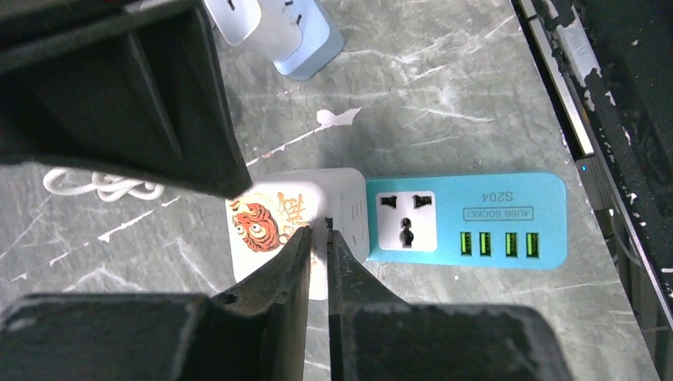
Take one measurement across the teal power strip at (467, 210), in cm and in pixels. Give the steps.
Actual size ≈ 4.8 cm
Endpoints: (467, 175), (467, 265)
Size in pixels = 265 - 175 = 90 px
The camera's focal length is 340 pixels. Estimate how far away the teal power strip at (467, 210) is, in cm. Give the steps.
Distance from the camera = focal length · actual size / size in pixels = 340 · 4.8 / 90 = 18.1 cm
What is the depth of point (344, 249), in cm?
11.3
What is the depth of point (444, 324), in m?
0.033
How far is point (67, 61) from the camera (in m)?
0.096
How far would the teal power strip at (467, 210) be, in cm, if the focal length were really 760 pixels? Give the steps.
Distance from the camera = focal length · actual size / size in pixels = 760 · 4.8 / 90 = 40.5 cm
